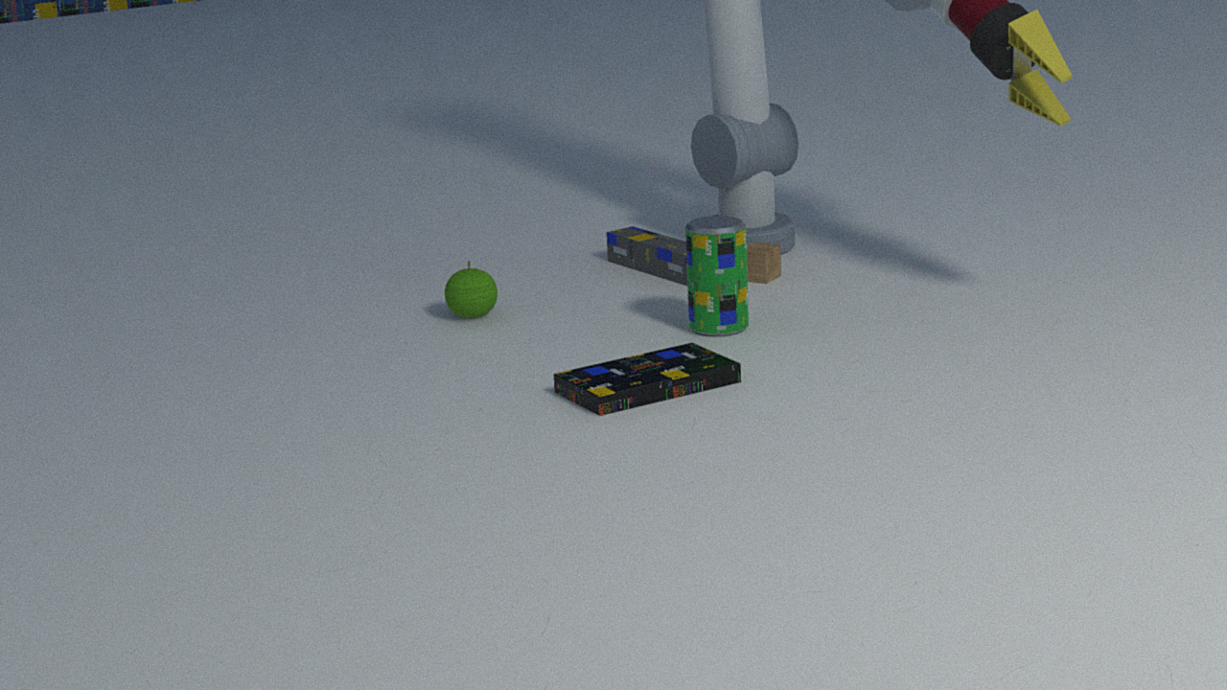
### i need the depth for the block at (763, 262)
About 2.55 metres

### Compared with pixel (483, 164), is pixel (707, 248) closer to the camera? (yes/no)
Yes

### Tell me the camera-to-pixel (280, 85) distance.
About 3.98 metres

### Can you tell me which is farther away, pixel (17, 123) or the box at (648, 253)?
Pixel (17, 123)

